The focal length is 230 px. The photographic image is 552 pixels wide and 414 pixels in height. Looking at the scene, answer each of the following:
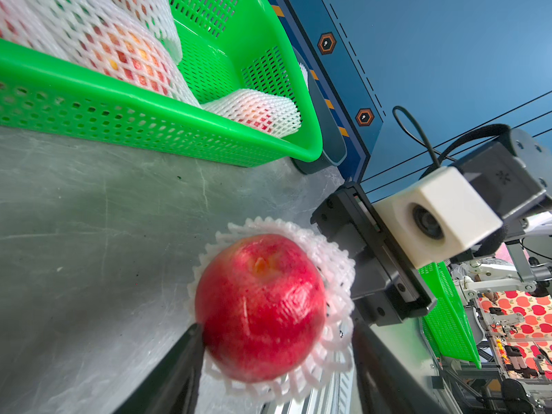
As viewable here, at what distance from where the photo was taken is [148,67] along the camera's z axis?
0.177 meters

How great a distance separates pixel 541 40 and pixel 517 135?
0.488 metres

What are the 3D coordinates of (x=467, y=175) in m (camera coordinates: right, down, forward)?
(0.084, -0.013, 0.099)

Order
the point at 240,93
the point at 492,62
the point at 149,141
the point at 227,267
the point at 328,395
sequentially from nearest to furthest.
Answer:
the point at 227,267
the point at 149,141
the point at 240,93
the point at 328,395
the point at 492,62

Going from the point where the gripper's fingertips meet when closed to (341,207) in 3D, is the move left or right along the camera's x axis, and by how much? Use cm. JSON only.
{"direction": "right", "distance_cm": 4.7}

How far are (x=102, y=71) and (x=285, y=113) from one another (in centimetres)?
19.2

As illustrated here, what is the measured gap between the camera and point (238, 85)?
0.379 m

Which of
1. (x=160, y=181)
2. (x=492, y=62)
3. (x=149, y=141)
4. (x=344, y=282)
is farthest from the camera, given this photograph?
(x=492, y=62)

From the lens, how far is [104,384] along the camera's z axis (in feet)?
0.492

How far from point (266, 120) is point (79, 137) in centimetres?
17.5

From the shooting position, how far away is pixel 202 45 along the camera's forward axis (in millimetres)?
343

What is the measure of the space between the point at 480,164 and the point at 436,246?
39 mm

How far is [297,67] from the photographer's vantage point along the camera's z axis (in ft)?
1.114

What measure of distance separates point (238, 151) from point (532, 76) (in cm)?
62.7

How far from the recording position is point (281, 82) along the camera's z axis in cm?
34.6

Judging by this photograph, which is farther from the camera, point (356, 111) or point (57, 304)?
point (356, 111)

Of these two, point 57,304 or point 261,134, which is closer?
point 57,304

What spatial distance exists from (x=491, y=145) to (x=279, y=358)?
123 mm

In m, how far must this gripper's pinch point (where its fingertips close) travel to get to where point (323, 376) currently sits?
0.026

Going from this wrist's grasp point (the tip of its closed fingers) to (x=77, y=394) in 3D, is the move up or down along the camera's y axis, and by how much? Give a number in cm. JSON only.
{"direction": "down", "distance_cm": 5.5}

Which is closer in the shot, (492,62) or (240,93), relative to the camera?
(240,93)

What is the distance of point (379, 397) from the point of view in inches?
3.05

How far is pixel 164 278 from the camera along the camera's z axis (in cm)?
19.9

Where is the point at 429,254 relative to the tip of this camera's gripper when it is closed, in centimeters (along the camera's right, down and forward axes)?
(7.4, -2.7, 1.8)

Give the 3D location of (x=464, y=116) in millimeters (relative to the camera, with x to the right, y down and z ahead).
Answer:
(439, -198, 527)

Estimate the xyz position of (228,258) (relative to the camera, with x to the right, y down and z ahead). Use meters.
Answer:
(-0.020, 0.020, 0.097)

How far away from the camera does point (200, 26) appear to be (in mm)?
335
